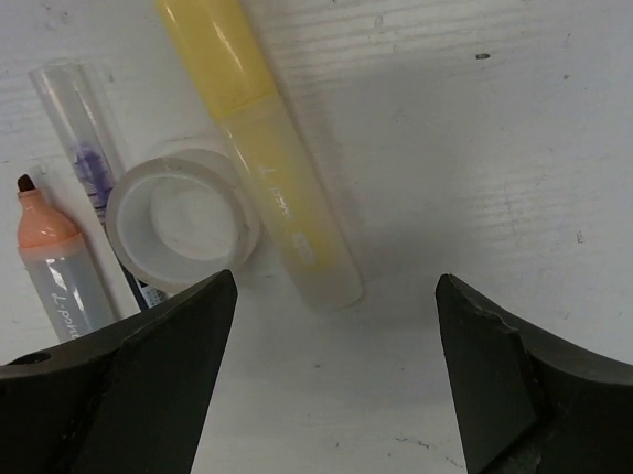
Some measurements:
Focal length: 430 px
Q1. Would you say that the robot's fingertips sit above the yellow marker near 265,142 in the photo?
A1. no

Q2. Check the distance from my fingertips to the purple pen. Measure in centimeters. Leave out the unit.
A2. 11.0

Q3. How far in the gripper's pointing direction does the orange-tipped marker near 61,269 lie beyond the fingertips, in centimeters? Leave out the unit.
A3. 1.4

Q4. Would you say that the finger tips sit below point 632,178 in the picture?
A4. yes

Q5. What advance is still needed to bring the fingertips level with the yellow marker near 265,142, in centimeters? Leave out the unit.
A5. 3.3

